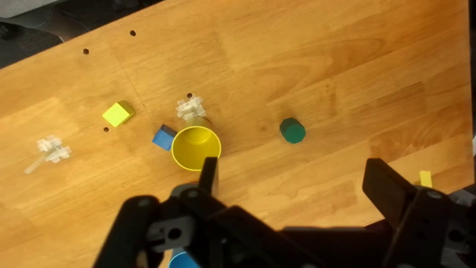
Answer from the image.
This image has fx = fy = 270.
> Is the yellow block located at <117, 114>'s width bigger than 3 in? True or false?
False
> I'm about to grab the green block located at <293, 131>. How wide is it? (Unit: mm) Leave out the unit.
52
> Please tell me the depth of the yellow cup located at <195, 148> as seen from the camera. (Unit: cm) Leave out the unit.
49.8
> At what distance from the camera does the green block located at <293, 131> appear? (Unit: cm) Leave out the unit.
48.6
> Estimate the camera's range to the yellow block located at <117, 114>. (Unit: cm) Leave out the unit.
44.9
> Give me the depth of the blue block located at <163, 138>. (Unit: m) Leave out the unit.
0.474
